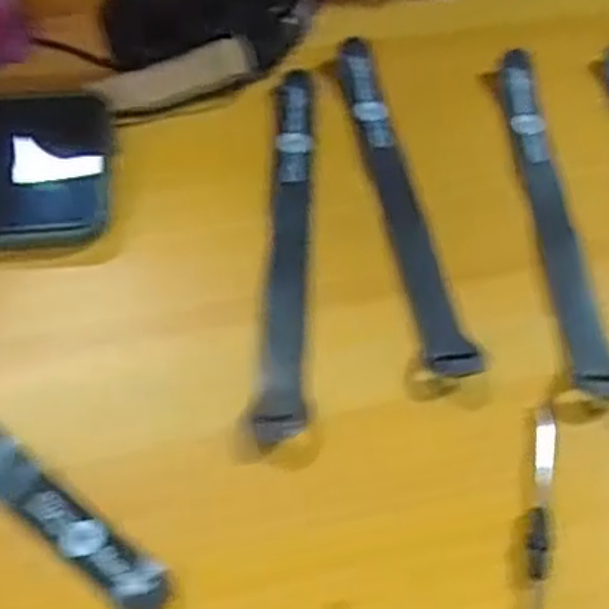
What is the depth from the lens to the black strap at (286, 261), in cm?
38.5
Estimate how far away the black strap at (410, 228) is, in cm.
39.6
